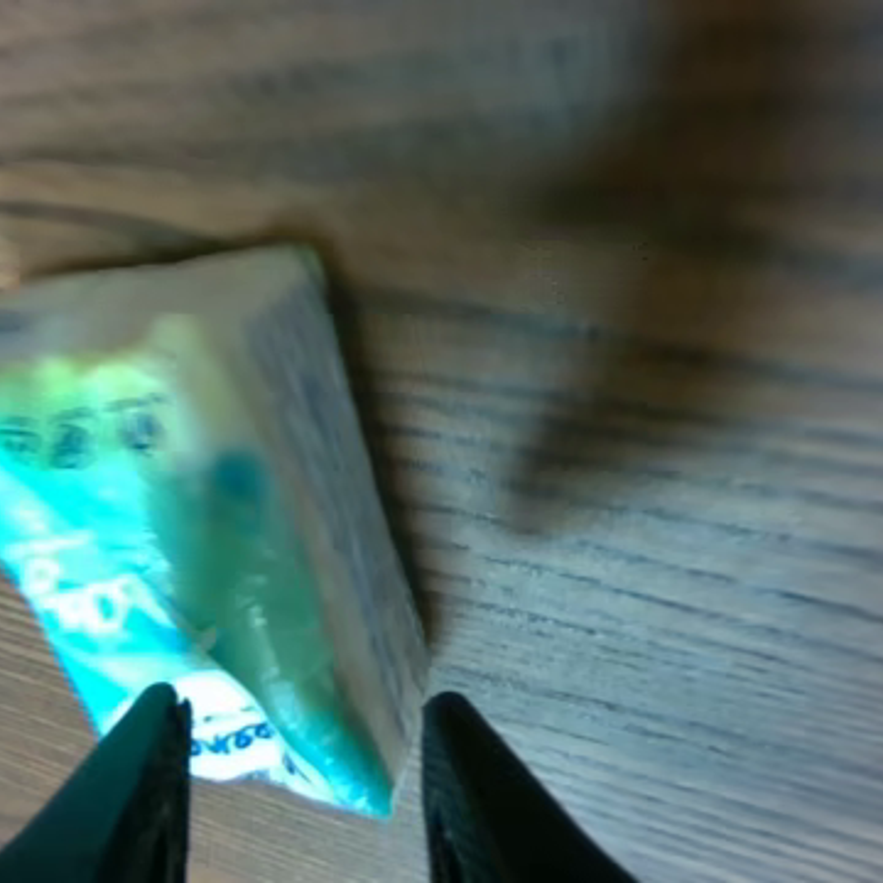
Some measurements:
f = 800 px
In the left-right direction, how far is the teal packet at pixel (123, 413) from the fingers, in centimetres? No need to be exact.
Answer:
2 centimetres to the left
